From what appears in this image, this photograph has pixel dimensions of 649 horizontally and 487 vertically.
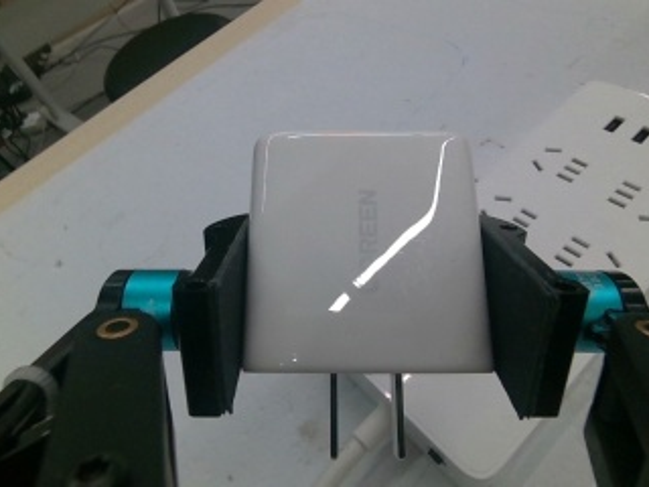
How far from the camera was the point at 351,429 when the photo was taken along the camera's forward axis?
196 millimetres

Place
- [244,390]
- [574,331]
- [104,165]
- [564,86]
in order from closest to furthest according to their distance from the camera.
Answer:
1. [574,331]
2. [244,390]
3. [564,86]
4. [104,165]

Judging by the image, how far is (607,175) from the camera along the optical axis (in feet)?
0.691

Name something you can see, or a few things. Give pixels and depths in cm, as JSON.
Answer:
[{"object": "strip", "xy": [601, 191], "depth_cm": 20.6}, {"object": "glossy white plug-in charger", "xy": [362, 264], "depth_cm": 7.5}]

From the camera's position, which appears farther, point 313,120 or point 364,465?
point 313,120

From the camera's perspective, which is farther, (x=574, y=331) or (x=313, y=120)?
(x=313, y=120)

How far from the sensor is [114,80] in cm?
87.8

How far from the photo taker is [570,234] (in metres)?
0.197

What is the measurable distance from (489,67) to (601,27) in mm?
89

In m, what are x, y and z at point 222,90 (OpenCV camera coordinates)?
(-0.087, -0.130, 0.373)

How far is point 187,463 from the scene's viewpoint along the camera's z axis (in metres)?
0.200

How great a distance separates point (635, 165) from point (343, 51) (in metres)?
0.242

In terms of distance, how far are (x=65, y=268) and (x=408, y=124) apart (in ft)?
0.817

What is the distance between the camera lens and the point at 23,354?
0.254 meters

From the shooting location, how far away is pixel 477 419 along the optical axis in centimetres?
16.0

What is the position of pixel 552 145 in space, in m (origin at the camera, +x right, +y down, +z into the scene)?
(0.118, -0.051, 0.228)

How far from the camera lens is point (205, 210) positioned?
11.51 inches

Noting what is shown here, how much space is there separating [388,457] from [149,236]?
0.200m
